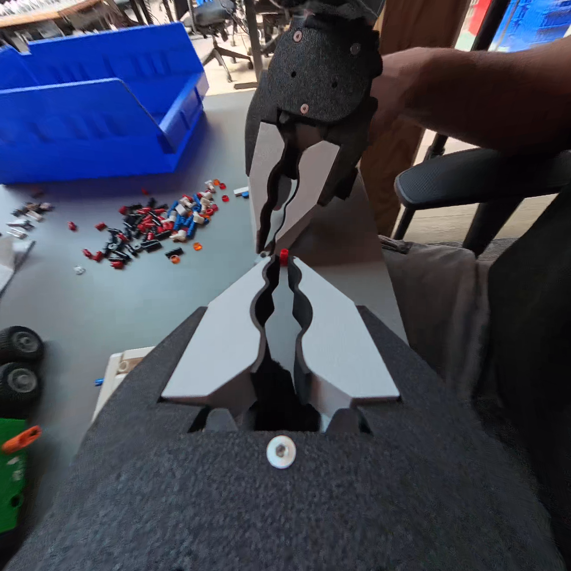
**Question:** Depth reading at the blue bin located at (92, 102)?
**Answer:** 24.3cm

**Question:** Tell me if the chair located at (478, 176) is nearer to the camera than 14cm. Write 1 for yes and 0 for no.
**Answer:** 0

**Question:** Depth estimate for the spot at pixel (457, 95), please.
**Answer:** 22.7cm

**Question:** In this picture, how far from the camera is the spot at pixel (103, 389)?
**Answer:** 16.5cm

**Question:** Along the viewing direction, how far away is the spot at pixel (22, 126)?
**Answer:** 26.8cm

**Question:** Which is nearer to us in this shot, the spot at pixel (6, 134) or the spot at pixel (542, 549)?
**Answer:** the spot at pixel (542, 549)

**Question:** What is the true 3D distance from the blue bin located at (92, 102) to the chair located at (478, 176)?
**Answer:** 44.5cm

